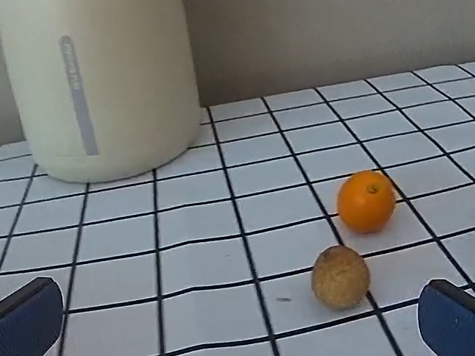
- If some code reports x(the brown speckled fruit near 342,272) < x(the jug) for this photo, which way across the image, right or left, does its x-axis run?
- left
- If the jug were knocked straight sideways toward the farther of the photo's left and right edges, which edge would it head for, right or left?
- right
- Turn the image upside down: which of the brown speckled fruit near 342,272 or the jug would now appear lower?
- the jug
